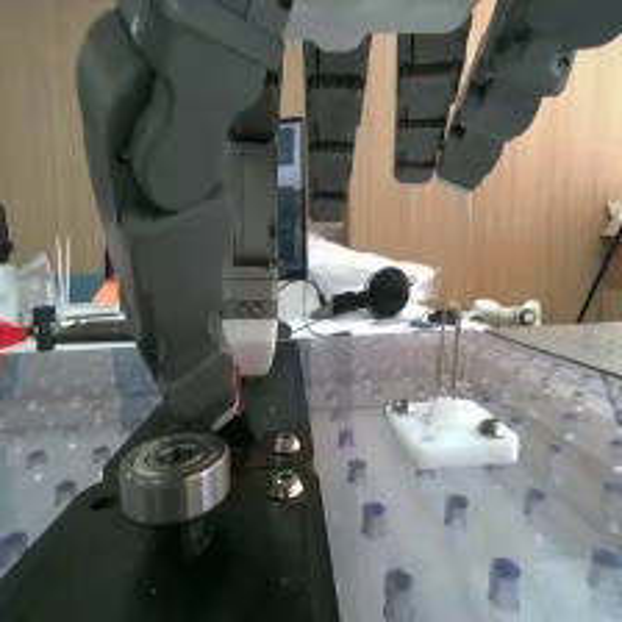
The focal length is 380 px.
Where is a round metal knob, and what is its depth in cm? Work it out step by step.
Pixel: (179, 478)
Opposite edges: (120, 480), (229, 480)
Size in pixels = 229 - 120 = 109 px
True size ≈ 2.2 cm
Distance = focal length * true size / size in pixels = 380 * 2.2 / 109 = 7.7 cm
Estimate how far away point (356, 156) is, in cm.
251.5
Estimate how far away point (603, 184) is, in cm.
274.9
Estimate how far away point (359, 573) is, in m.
0.090
